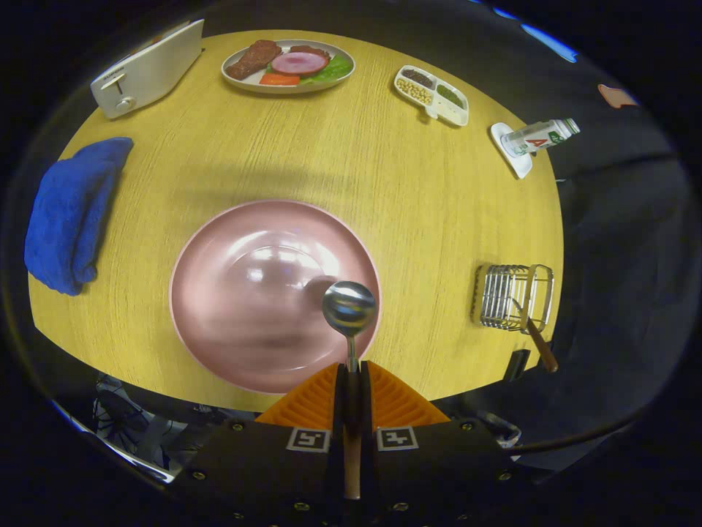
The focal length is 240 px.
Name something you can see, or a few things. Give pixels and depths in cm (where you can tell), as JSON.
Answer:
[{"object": "divided dish", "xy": [432, 94]}, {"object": "pink plate", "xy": [225, 293], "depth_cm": 21.0}, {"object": "spoon", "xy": [349, 311], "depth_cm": 14.5}, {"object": "fork", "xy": [538, 342]}, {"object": "toaster", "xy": [148, 69]}, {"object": "bottle", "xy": [540, 136]}]

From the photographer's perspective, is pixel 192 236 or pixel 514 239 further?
pixel 514 239

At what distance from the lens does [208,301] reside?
0.664ft

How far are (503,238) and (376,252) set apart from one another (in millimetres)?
259

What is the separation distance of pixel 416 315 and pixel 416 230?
0.407 feet

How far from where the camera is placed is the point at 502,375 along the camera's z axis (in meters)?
0.372

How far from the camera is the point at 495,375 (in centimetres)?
36.1

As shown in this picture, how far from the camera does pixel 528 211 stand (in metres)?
0.408

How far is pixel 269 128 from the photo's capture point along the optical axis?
24.0 centimetres

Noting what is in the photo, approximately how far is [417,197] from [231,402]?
0.371 m

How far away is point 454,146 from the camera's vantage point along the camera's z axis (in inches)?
13.42

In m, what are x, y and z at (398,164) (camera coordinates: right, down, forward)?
(0.063, -0.155, 0.296)

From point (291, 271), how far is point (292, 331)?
0.227ft

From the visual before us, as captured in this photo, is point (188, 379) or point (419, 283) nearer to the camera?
point (188, 379)

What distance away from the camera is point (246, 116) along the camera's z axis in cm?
23.0

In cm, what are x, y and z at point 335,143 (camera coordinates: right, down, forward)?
(-2.0, -17.5, 26.8)

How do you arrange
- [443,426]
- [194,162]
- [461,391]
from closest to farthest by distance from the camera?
1. [443,426]
2. [194,162]
3. [461,391]

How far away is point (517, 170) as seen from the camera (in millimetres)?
393
